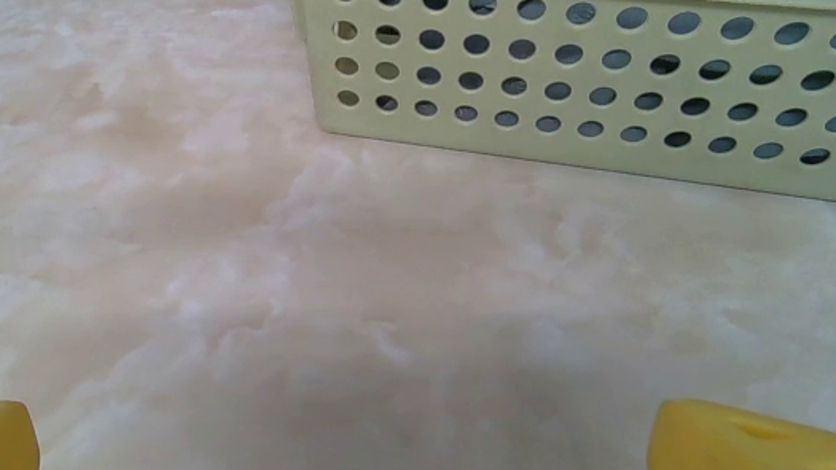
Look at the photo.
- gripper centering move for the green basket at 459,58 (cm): 4.0 to the right, 2.2 up
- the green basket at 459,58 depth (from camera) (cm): 21.2
